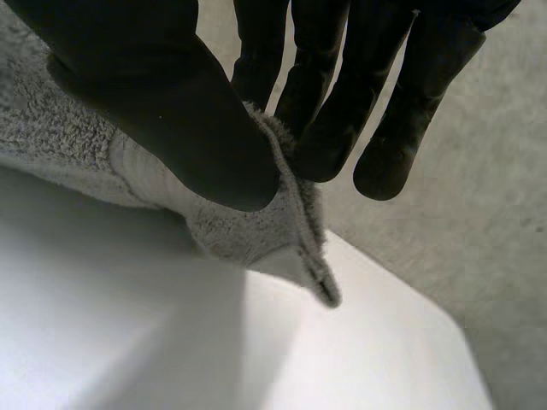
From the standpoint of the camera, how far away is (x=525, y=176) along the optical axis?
1.783 feet

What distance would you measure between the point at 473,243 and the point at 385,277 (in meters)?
0.164

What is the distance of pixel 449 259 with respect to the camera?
60.5 cm

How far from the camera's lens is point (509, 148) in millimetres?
542

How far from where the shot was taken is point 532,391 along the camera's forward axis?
0.610 metres

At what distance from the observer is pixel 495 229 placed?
1.880 ft

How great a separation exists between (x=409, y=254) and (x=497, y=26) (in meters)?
0.397

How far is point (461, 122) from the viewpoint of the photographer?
55.5 cm

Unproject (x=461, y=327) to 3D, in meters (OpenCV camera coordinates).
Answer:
(0.359, 0.235, 0.625)

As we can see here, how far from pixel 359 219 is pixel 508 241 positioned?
250mm

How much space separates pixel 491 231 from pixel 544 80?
0.817 feet

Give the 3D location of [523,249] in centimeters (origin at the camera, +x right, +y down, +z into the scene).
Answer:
(43.0, 8.1, 56.7)

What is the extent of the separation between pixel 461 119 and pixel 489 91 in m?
0.055

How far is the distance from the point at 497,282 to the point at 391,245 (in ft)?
0.620

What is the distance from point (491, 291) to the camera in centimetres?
59.5

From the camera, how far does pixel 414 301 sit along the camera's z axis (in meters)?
0.599

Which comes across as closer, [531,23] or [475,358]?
[531,23]

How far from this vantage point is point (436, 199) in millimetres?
591

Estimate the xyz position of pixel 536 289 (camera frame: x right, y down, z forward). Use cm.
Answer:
(45.7, 15.1, 57.4)
